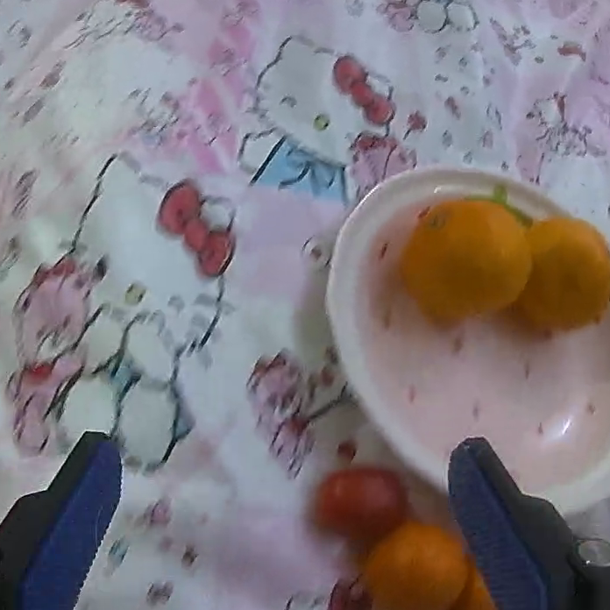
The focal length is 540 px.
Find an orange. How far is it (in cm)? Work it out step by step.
Pixel: (466, 260)
Endpoints: (446, 201), (480, 313)
Size in the image = √((480 - 446)² + (313 - 201)²) = 117 px
Physical size ≈ 5.6 cm
Distance from the camera = focal length · physical size / size in the image = 540 · 5.6 / 117 = 25.8 cm
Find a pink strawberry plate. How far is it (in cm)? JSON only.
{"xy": [564, 407], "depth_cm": 26.4}
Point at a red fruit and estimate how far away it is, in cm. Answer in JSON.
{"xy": [359, 506], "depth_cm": 20.5}
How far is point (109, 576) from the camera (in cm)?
18.0
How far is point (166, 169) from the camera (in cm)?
25.2
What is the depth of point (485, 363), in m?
0.268
